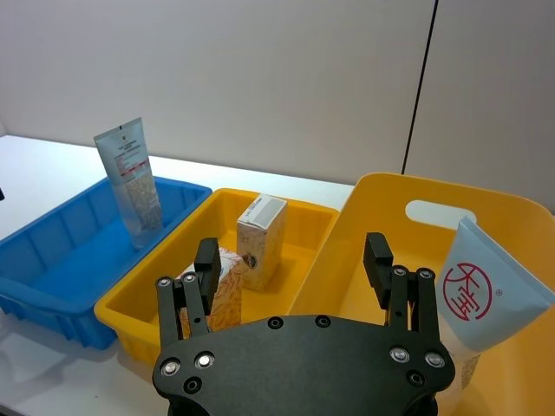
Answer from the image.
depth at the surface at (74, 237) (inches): 18.8
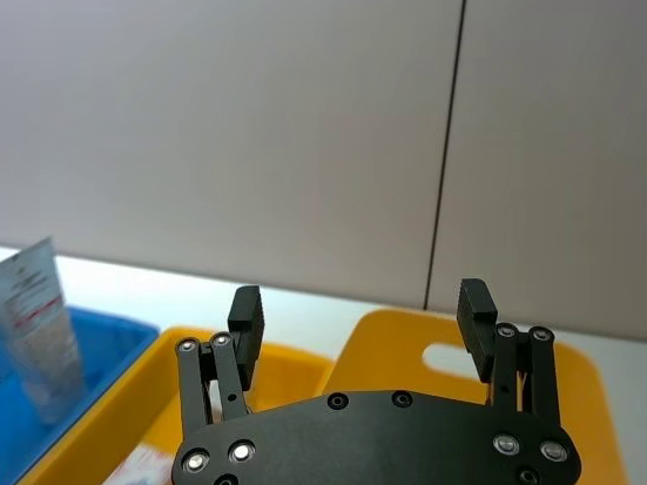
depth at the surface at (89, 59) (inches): 22.0
